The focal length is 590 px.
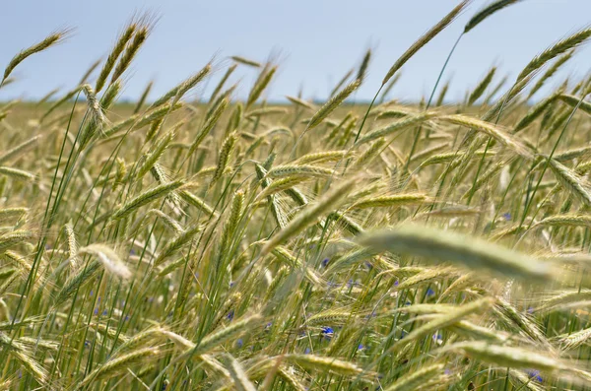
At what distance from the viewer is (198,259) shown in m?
2.11

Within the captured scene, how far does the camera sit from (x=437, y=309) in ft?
4.85

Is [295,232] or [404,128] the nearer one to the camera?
[295,232]

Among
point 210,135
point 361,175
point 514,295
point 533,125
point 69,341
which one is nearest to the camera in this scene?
point 361,175

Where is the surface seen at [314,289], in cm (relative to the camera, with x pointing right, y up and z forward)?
(8, -38, 238)

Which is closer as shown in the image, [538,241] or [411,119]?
[411,119]

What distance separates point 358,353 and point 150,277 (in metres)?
0.93

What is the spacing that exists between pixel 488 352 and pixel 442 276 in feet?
1.82

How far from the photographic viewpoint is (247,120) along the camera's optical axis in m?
5.01

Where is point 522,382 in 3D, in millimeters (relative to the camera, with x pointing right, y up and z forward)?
(812, -669, 2125)

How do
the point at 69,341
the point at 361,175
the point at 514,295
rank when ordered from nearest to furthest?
the point at 361,175 → the point at 514,295 → the point at 69,341

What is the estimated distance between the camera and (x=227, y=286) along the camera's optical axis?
2770 millimetres

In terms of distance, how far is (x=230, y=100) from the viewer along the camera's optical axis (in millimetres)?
3072

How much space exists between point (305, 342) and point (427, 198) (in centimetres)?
95

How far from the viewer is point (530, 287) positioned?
172 cm

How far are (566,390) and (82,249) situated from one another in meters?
1.83

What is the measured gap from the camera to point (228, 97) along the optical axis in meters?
2.67

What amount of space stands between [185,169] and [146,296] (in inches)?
37.8

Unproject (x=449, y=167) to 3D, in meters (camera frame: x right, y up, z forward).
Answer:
(0.62, 0.11, 2.37)

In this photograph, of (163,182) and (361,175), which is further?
(163,182)

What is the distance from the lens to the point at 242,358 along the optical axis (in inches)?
79.2

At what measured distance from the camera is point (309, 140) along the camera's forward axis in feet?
18.9

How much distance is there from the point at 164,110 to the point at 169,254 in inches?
26.2
